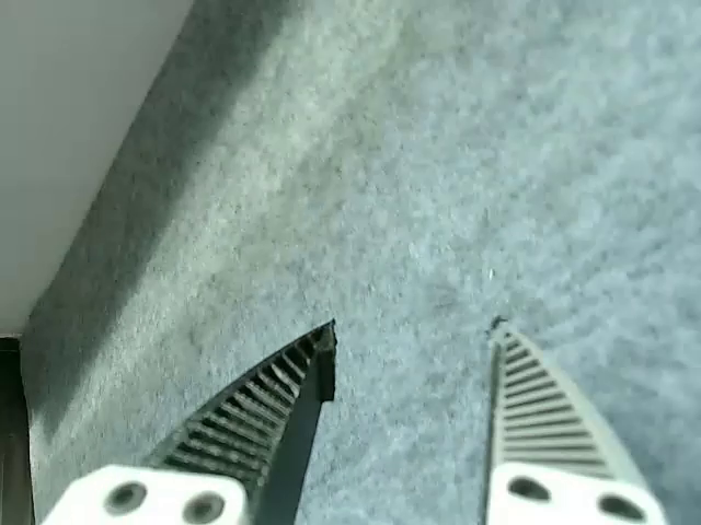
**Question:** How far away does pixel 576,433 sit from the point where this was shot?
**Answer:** Roughly 0.087 metres from the viewpoint.

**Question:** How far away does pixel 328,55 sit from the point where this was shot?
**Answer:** Roughly 0.205 metres from the viewpoint.

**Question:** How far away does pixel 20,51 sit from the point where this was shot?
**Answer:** Roughly 0.293 metres from the viewpoint.

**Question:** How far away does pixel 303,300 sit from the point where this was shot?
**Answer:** Roughly 0.203 metres from the viewpoint.

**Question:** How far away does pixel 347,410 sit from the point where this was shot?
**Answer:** Roughly 0.180 metres from the viewpoint.

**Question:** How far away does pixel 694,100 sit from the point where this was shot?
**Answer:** Roughly 0.117 metres from the viewpoint.

